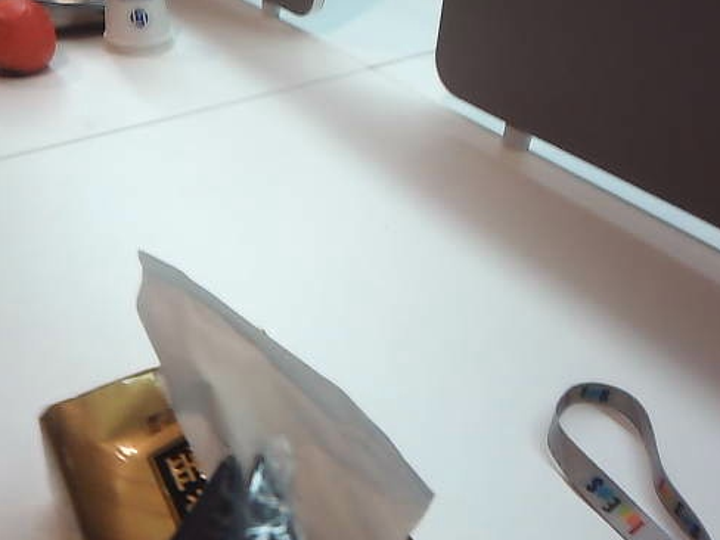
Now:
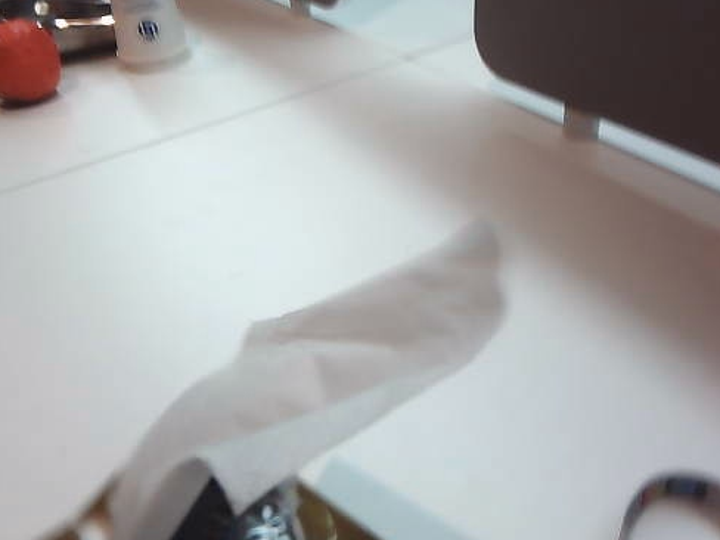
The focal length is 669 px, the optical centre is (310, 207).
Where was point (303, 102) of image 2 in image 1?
[283, 98]
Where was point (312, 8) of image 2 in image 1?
[282, 12]
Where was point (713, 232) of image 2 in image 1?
[614, 230]
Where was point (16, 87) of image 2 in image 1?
[16, 59]
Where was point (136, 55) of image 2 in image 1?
[124, 39]
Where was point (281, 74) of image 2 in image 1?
[259, 71]
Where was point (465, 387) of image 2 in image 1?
[436, 331]
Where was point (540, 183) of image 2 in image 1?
[486, 183]
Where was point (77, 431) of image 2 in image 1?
[131, 353]
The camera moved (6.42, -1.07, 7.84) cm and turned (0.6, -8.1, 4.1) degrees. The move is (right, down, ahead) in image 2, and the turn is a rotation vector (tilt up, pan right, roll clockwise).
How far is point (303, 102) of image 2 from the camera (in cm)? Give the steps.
Same point in image 1: (283, 98)
Lens distortion: small
With the camera's turn undone = (283, 98) rotated by (-0.6, 8.1, -4.1) degrees = (370, 104)
Shift in x = 370 - 303 = 67 px
Pixels from centre = 370 - 310 = 60 px
Depth = (focal length * move right - pixels from centre * move ahead) / shift = (669 * 6.42 - 60 * 7.84) / 67 = (4294.98 - 470.4) / 67 = 3824.58 / 67 = 57.1 cm
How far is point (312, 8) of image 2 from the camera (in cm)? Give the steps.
Same point in image 1: (282, 12)
Lens distortion: small
With the camera's turn undone = (282, 12) rotated by (-0.6, 8.1, -4.1) degrees = (363, 18)
Shift in x = 363 - 312 = 51 px
Pixels from centre = 363 - 310 = 53 px
Depth = (focal length * move right - pixels from centre * move ahead) / shift = (669 * 6.42 - 53 * 7.84) / 51 = (4294.98 - 415.52) / 51 = 3879.46 / 51 = 76.1 cm
